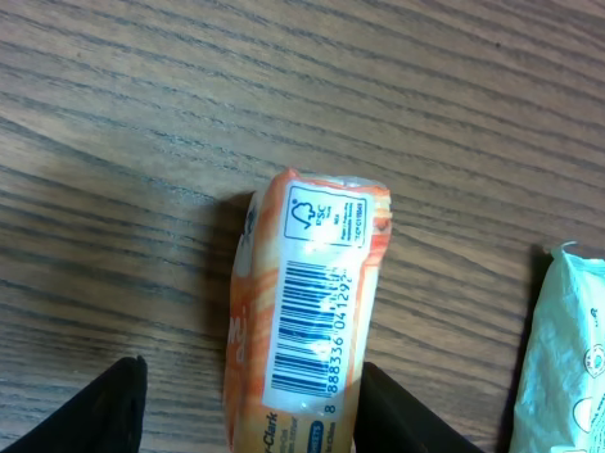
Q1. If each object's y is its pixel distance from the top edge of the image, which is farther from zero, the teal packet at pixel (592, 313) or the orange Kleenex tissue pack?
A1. the teal packet

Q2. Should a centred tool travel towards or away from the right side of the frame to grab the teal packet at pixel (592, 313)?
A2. towards

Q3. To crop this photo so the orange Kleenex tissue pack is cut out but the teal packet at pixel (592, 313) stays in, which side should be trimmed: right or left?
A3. left

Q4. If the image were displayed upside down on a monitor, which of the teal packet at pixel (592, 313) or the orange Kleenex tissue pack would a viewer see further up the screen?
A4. the teal packet

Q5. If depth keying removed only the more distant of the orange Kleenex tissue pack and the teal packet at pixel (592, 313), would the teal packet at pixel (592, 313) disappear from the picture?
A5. yes

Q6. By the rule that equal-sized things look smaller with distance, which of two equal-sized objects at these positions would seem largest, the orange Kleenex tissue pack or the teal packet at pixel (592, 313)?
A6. the orange Kleenex tissue pack

